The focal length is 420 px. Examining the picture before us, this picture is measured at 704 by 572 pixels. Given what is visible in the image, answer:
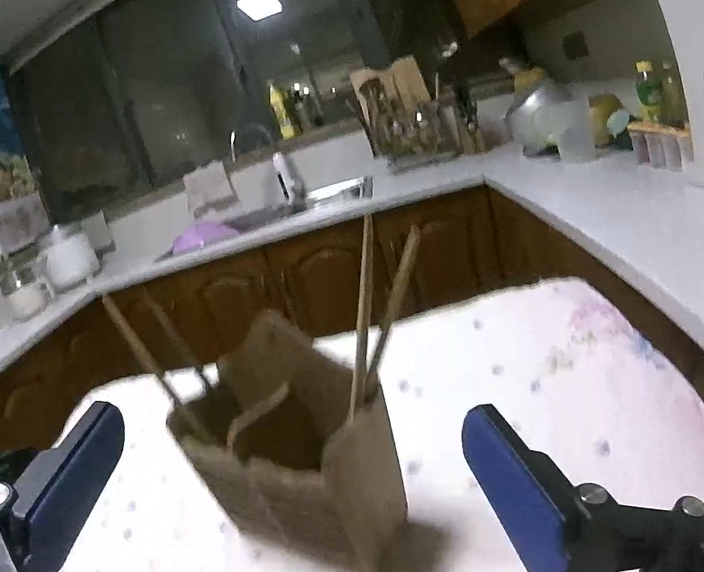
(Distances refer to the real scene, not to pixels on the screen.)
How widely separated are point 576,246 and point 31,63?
274.5 centimetres

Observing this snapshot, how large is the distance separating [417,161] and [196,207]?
988 millimetres

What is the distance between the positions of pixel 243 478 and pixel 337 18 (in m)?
1.931

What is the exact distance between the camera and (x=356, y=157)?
1686mm

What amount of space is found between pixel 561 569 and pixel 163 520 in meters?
0.401

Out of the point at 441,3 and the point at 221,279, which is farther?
the point at 441,3

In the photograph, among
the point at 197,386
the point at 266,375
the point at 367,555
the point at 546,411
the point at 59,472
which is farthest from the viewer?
the point at 197,386

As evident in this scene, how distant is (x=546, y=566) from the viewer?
0.213 feet

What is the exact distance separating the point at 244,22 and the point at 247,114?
47.0cm

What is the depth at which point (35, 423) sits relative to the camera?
953 mm

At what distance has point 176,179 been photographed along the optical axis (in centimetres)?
182.8

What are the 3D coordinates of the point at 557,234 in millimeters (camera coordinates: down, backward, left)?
(-91, -694, -376)

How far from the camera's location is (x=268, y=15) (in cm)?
164.1

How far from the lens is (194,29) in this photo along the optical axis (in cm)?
166.5

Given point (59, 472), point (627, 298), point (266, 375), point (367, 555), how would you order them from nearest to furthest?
point (59, 472) → point (367, 555) → point (266, 375) → point (627, 298)

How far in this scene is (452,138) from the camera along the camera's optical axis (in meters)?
1.495

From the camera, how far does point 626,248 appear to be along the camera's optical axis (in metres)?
0.475

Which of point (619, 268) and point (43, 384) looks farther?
point (43, 384)

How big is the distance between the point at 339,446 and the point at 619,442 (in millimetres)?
250

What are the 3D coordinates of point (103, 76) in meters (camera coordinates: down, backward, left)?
(-1.126, -1.727, 1.266)

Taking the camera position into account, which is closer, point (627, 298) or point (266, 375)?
point (266, 375)

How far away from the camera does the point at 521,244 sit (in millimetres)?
983

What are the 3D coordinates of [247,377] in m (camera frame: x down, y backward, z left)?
(0.069, -0.305, 0.078)
